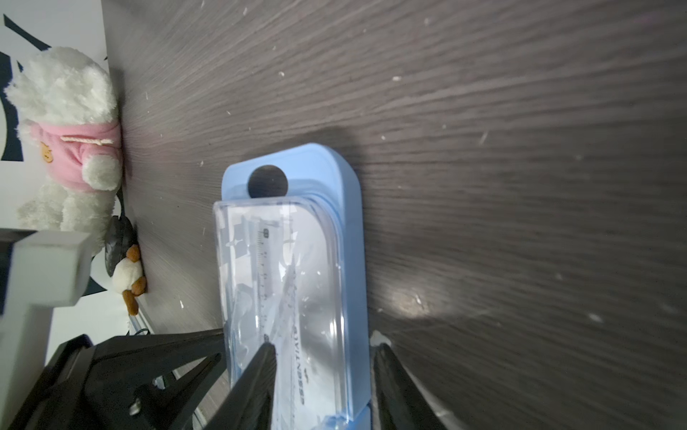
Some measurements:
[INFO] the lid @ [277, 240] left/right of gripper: left
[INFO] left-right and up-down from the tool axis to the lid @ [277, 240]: 2.6 centimeters to the left / 2.9 centimeters up
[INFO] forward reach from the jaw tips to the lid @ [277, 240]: 3.2 centimeters
